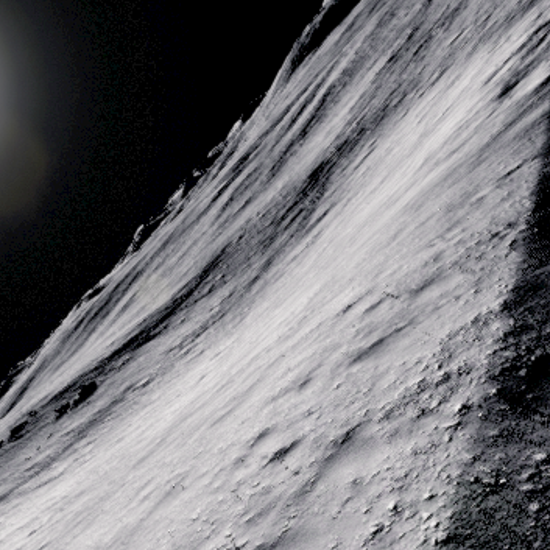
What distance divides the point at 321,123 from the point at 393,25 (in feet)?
51.5

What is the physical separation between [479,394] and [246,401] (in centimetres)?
594

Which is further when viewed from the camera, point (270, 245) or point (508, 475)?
point (270, 245)

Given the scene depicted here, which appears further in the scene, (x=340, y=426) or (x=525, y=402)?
(x=340, y=426)

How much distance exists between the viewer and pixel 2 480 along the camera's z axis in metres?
30.5

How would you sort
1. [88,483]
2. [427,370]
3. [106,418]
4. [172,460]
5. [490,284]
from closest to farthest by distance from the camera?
[427,370]
[490,284]
[172,460]
[88,483]
[106,418]

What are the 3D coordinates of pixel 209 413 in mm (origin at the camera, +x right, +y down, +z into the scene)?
(-1669, 3535, 12128)

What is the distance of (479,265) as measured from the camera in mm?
8500

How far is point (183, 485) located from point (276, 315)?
1155 centimetres

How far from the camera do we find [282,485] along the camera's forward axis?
233 inches

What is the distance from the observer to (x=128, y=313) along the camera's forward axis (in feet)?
246

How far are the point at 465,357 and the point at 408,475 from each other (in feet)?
6.38

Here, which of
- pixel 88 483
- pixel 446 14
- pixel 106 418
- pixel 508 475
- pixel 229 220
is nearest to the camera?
pixel 508 475

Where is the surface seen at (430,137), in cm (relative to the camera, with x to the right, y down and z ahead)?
(713, -618, 2551)

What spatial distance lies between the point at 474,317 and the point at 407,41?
57226 millimetres

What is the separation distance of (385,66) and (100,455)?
5162 cm

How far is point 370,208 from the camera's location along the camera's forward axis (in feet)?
79.6

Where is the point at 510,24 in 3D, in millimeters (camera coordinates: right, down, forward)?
(13081, -13856, 32321)

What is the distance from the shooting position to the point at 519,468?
4.19 m

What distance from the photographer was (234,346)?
21736mm

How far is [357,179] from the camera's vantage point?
34.2 metres

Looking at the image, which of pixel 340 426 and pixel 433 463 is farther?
pixel 340 426

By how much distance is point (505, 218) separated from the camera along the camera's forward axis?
31.7 feet
